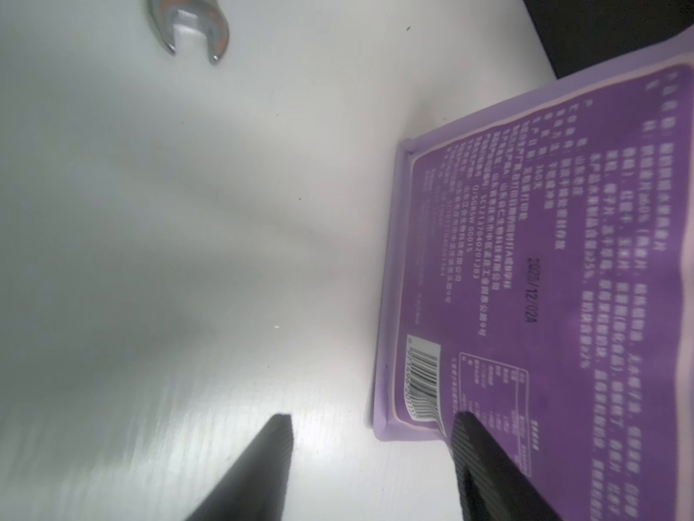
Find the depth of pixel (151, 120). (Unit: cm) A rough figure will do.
11

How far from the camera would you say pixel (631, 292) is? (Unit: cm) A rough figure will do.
8

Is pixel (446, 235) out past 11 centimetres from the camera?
yes

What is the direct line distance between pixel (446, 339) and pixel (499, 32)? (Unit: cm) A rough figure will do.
24

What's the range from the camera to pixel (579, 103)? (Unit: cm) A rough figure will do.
10

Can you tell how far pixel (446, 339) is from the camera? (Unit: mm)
133

